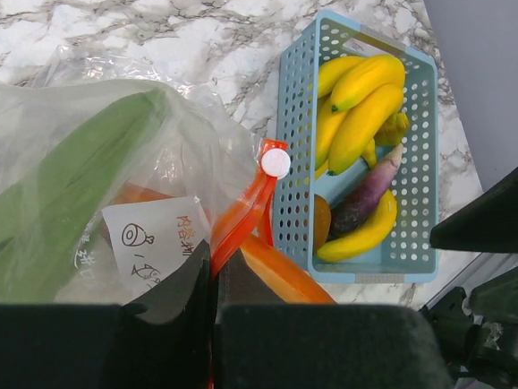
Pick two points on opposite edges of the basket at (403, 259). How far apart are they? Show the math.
True span ≈ 29.4 cm
Opposite edges: (354, 282), (358, 23)
Span in the image = sqrt((358 - 354)^2 + (282 - 23)^2) = 259 px
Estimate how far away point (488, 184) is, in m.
0.68
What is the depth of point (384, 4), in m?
0.56
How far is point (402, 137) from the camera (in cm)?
48.0
